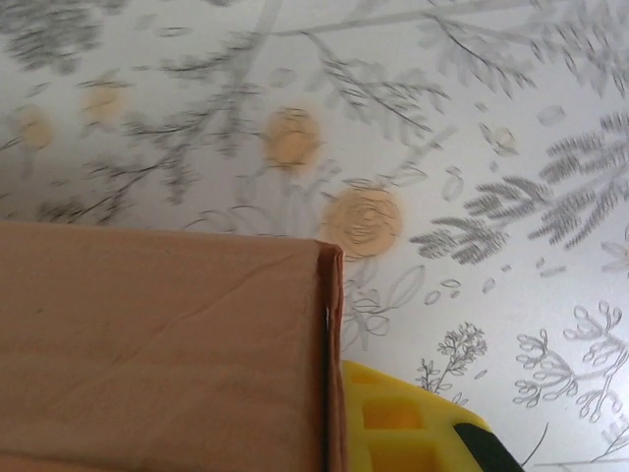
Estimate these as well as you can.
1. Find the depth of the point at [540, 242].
140 mm
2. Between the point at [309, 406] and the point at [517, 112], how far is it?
117 mm
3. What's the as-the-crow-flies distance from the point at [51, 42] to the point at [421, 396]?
156 mm
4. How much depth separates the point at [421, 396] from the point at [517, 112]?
57 mm
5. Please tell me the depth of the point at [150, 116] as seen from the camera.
134 mm
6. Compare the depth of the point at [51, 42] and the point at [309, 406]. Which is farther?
The point at [51, 42]
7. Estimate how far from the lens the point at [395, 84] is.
128 mm
